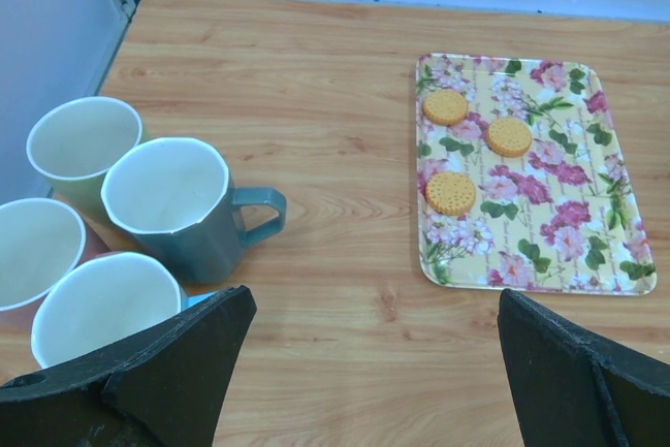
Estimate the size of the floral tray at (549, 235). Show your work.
True size ≈ 21.3 cm
Edges: (418, 173), (627, 173)
Apparent size = 627 - 418 = 209 px
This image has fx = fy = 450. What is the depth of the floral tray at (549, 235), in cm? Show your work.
Depth = focal length × true size / apparent size = 450 × 21.3 / 209 = 45.9 cm
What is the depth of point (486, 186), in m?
0.45
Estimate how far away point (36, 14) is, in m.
0.45
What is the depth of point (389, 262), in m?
0.41
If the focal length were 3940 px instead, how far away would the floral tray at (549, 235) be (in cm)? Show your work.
Depth = focal length × true size / apparent size = 3940 × 21.3 / 209 = 401.5 cm
